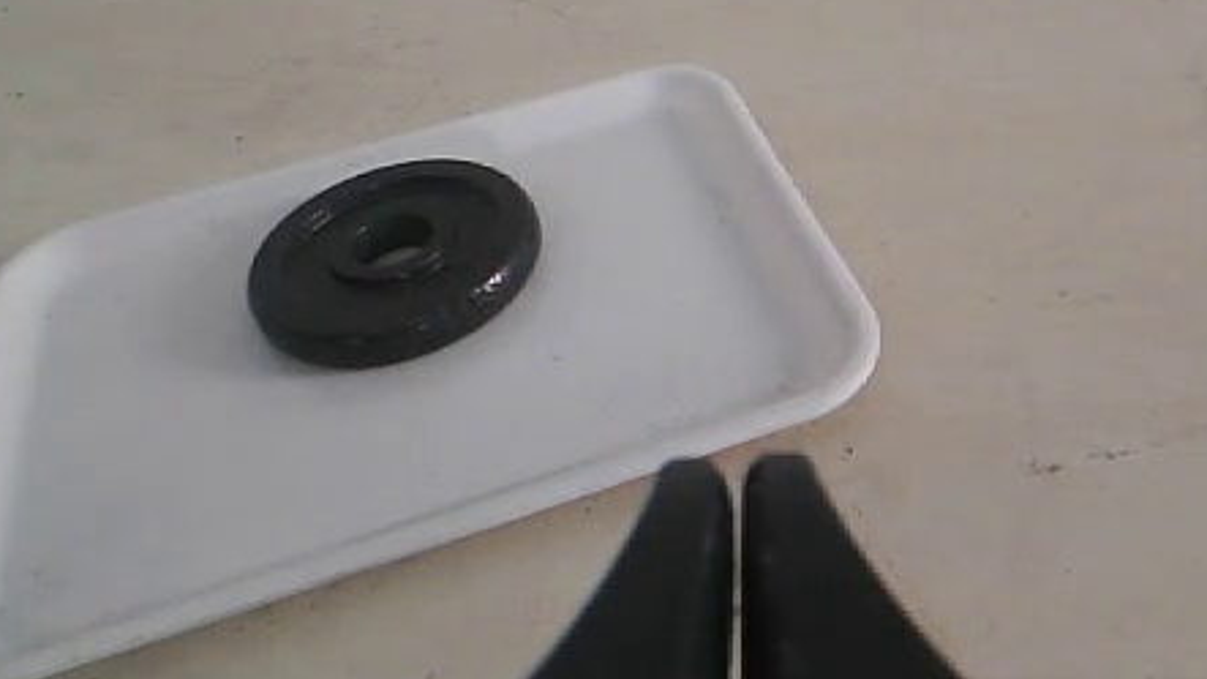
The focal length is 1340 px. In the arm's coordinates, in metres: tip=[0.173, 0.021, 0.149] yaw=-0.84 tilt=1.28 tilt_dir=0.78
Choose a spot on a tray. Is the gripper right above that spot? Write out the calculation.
Tray: at (696, 383)
Spot straight below the gripper: below the image
Error right in the image ≈ -0.035 m
Error up in the image ≈ 0.196 m
Image right, in the arm's axes = (cos(yaw), sin(yaw)) = (cos(-0.84), sin(-0.84)) = (0.667, -0.745)
Image up, in the arm's axes = (-sin(yaw), cos(yaw)) = (0.745, 0.667)
Move = error right × image right + error up × image up = -0.035 × (0.667, -0.745) + 0.196 × (0.745, 0.667) = (0.123, 0.157) m
New position = tip + move = (0.173, 0.021) + (0.123, 0.157) = (0.296, 0.178) m
Length of the move = √(0.123² + 0.157²) = 0.199 m
Lined up (within 0.02 m)? 0.199 ≥ 0.02, so no
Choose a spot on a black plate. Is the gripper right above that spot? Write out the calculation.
Black plate: at (393, 260)
Spot straight below the gripper: below the image
Error right in the image ≈ -0.138 m
Error up in the image ≈ 0.263 m
Image right, in the arm's axes = (cos(yaw), sin(yaw)) = (cos(-0.84), sin(-0.84)) = (0.667, -0.745)
Image up, in the arm's axes = (-sin(yaw), cos(yaw)) = (0.745, 0.667)
Move = error right × image right + error up × image up = -0.138 × (0.667, -0.745) + 0.263 × (0.745, 0.667) = (0.104, 0.278) m
New position = tip + move = (0.173, 0.021) + (0.104, 0.278) = (0.277, 0.299) m
Length of the move = √(0.104² + 0.278²) = 0.297 m
Lined up (within 0.02 m)? 0.297 ≥ 0.02, so no
